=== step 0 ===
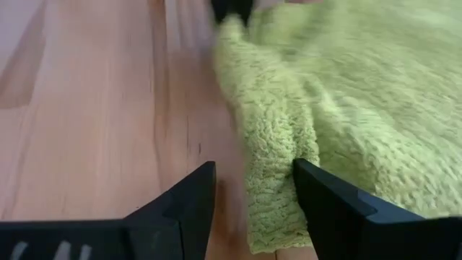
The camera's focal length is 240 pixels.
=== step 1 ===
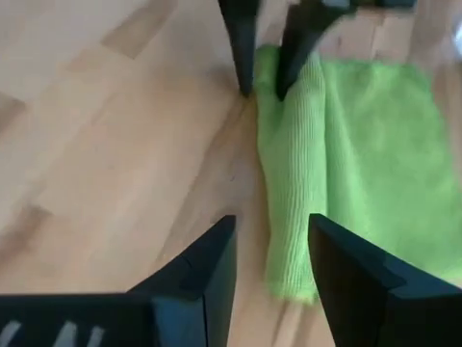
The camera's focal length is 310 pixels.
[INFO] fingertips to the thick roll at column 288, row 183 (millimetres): 98
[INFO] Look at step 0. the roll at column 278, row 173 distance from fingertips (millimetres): 11
